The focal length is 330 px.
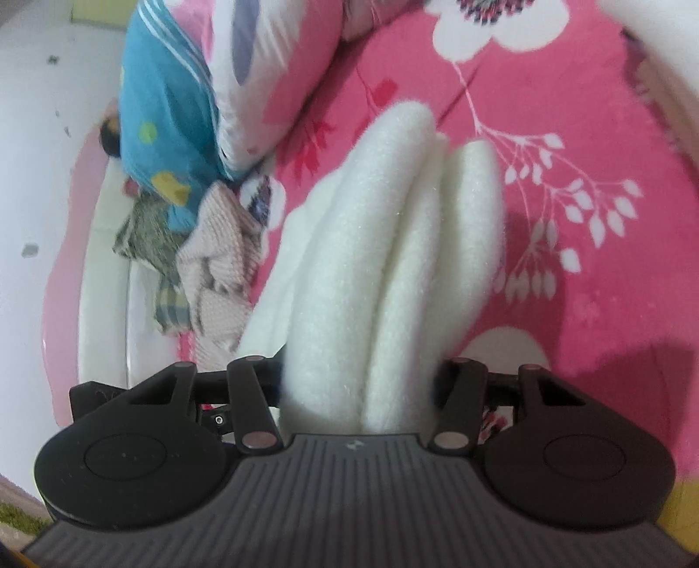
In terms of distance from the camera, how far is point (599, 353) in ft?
0.628

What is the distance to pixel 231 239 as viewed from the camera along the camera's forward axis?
0.600m

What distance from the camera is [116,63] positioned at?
1242mm

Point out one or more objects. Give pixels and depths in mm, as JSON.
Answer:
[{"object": "pink floral bedsheet", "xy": [568, 131], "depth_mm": 223}, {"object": "blue pillow", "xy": [162, 109], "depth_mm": 558}, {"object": "knitted pink cloth", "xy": [219, 267], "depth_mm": 635}]

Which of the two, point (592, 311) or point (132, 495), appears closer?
point (132, 495)

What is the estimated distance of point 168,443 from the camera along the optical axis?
5.1cm

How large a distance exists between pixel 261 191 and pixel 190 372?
64.5 centimetres

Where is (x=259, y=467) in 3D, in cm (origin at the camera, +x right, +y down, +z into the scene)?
(-1.7, 3.6, 5.0)

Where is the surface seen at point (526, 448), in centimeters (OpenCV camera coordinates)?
(3.4, 3.5, 5.1)

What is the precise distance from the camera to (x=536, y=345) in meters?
0.235

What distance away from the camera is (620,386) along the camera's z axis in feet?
0.564

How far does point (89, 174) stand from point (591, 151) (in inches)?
63.42

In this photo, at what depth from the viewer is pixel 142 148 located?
1.921ft

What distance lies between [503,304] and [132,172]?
80.1 cm

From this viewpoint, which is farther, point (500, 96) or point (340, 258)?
point (500, 96)

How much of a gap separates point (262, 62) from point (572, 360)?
0.527 meters

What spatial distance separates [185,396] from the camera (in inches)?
2.79

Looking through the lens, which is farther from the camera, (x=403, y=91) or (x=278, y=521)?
(x=403, y=91)
